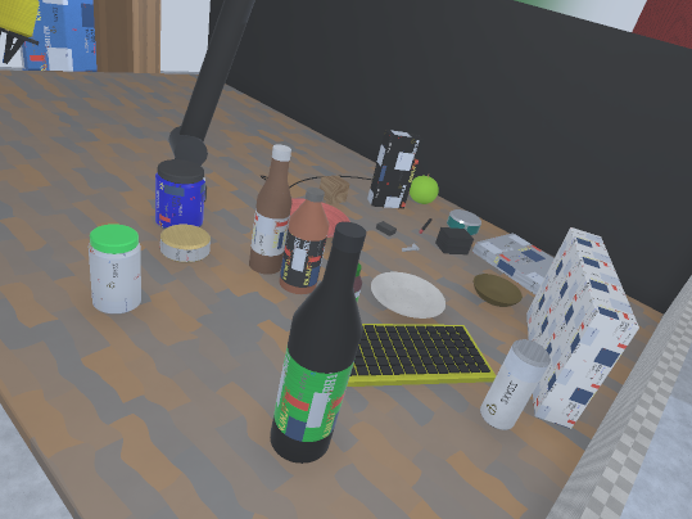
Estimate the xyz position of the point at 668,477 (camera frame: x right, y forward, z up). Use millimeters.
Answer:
(1284, 1862, -867)

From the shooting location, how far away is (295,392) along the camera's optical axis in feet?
1.73

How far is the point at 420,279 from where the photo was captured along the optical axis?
0.97m

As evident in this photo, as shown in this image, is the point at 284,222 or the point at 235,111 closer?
the point at 284,222

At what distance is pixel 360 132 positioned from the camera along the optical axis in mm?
1570

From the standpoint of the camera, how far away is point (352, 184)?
1363mm

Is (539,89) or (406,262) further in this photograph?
(539,89)

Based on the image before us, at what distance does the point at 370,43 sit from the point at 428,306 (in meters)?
0.91

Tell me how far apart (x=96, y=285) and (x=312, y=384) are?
0.38 meters

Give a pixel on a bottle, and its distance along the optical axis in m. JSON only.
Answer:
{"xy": [272, 216], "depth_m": 0.843}

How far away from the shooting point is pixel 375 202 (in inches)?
49.63

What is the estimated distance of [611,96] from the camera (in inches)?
41.97

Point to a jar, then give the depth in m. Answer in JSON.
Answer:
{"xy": [179, 193], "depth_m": 0.914}

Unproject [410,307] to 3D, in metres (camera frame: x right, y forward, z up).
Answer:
(0.120, 0.901, -0.090)

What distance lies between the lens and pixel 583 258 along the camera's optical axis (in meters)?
0.77

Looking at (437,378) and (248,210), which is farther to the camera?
(248,210)

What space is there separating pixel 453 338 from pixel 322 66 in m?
1.12

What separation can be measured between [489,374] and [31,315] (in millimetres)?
680

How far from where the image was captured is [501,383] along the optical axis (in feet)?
2.17
